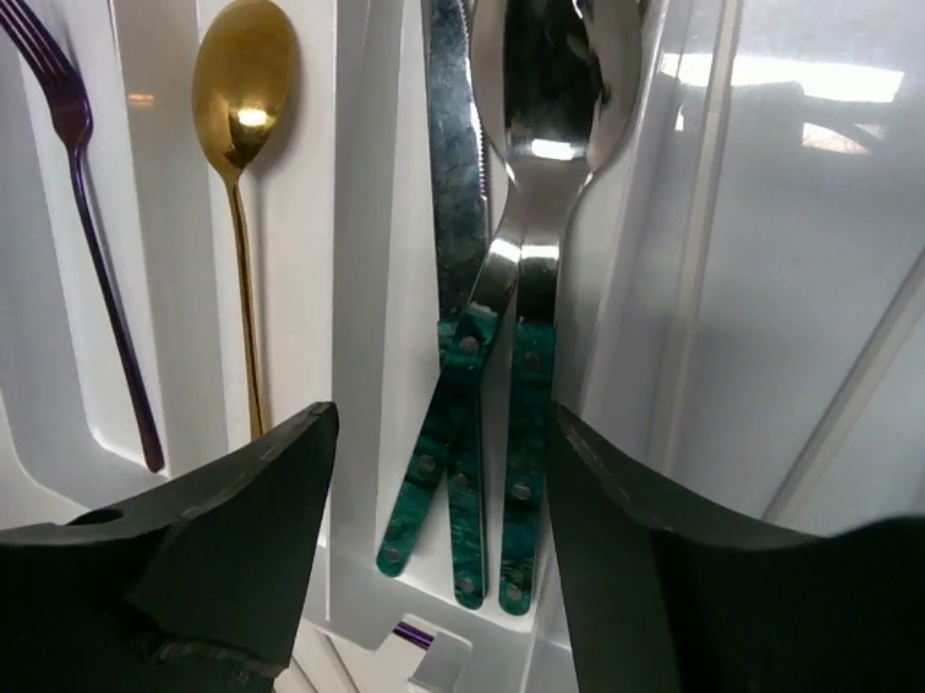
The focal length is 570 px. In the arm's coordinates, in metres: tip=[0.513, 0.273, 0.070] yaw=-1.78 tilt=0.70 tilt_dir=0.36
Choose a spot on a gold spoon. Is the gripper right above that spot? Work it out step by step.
Gold spoon: pixel (246, 61)
Going straight down, the gripper lands at: (495, 371)
Offset right in the picture ≈ -0.081 m
Offset up in the picture ≈ 0.095 m
Picture right, in the arm's axes = (cos(yaw), sin(yaw)) = (cos(-1.78), sin(-1.78)) = (-0.208, -0.978)
Picture up, in the arm's axes = (-sin(yaw), cos(yaw)) = (0.978, -0.208)
Move = offset right * picture right + offset up * picture up = -0.081 * (-0.208, -0.978) + 0.095 * (0.978, -0.208) = (0.110, 0.059) m
New position = tip + move = (0.513, 0.273) + (0.110, 0.059) = (0.623, 0.332) m
Distance to move = sqrt(0.110^2 + 0.059^2) = 0.125 m
Lined up (within 0.02 m)? 0.125 >= 0.02, so no
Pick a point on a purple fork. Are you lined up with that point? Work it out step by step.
Purple fork: pixel (59, 80)
Going straight down, the gripper lands at: (495, 371)
Offset right in the picture ≈ -0.183 m
Offset up in the picture ≈ 0.096 m
Picture right, in the arm's axes = (cos(yaw), sin(yaw)) = (cos(-1.78), sin(-1.78)) = (-0.208, -0.978)
Picture up, in the arm's axes = (-sin(yaw), cos(yaw)) = (0.978, -0.208)
Move = offset right * picture right + offset up * picture up = -0.183 * (-0.208, -0.978) + 0.096 * (0.978, -0.208) = (0.132, 0.159) m
New position = tip + move = (0.513, 0.273) + (0.132, 0.159) = (0.645, 0.432) m
Distance to move = sqrt(0.132^2 + 0.159^2) = 0.207 m
Lined up (within 0.02 m)? 0.207 >= 0.02, so no
